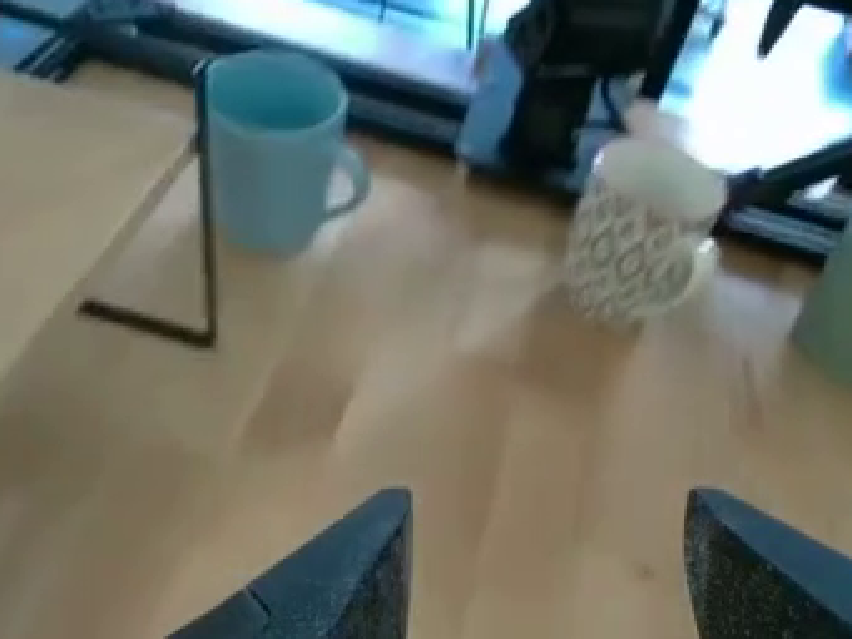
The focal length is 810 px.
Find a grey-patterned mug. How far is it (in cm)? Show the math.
Location: (655, 194)
Edges: (616, 325), (670, 145)
Size in the image = sqrt((670 - 616)^2 + (325 - 145)^2) = 188 px
Real size ≈ 12.0 cm
Distance = focal length * real size / size in the image = 810 * 12.0 / 188 = 51.7 cm
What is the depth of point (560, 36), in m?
0.542
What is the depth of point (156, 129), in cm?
36.5
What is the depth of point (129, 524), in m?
0.399
